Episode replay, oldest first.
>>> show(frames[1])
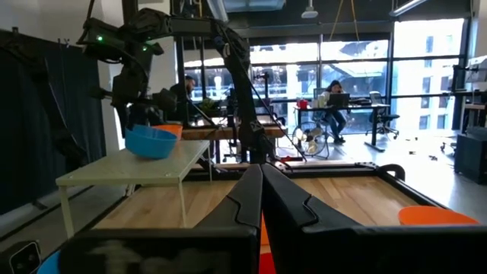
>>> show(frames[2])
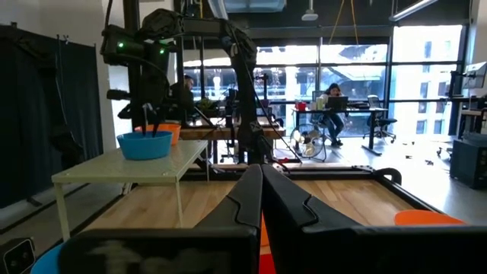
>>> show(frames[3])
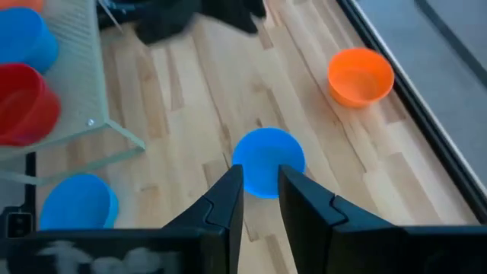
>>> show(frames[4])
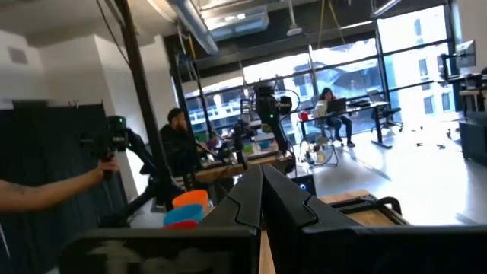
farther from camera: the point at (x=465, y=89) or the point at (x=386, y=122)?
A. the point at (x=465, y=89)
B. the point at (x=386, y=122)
B
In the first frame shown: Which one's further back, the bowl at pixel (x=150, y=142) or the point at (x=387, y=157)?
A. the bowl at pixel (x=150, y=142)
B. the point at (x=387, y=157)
B
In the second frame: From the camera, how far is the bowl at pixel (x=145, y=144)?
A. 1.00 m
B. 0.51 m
B
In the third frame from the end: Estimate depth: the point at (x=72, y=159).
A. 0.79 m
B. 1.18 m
A
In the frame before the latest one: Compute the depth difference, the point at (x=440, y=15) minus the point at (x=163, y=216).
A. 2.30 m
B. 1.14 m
B
